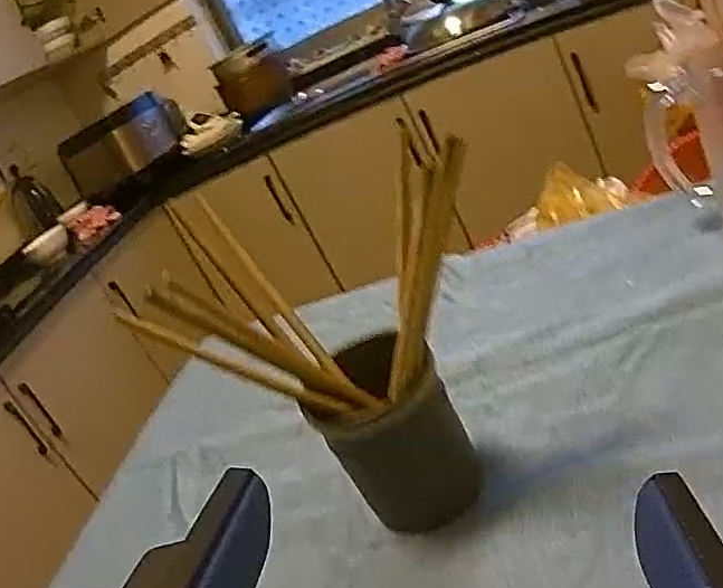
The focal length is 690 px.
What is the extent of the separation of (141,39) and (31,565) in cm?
171.4

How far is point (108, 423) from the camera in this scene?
1426 millimetres

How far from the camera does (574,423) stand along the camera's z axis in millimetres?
420

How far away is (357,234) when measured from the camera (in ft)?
5.718

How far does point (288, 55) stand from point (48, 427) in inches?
57.70

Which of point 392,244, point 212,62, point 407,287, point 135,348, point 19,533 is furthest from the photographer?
point 212,62

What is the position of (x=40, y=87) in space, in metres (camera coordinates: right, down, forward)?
(-1.162, -0.725, 2.186)

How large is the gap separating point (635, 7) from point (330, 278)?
1.028 metres

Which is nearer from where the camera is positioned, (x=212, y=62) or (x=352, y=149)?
(x=352, y=149)

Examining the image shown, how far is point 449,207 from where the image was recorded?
0.342 meters

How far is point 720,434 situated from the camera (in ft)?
1.144

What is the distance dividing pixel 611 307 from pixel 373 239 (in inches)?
49.50

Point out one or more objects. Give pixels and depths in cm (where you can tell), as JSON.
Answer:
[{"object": "chopsticks", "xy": [294, 316]}, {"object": "cup", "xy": [406, 453], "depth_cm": 37.4}]

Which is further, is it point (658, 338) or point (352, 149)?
point (352, 149)

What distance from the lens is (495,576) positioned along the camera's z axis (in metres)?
0.348

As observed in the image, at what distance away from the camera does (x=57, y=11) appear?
81.85 inches

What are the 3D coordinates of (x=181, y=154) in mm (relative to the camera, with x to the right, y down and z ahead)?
(-510, -387, 1858)

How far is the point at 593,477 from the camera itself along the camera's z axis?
373 mm
